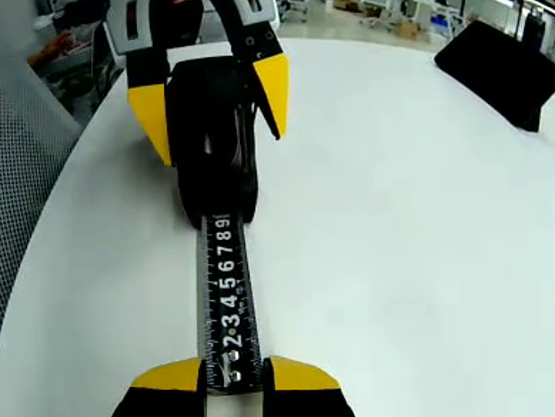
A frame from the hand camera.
<question>What depth would a depth sensor at the camera report for the tape measure in cm?</question>
<answer>12.8 centimeters</answer>
<question>How wide is the tape measure, for grasping purposes in cm?</question>
<answer>2.3 centimeters</answer>
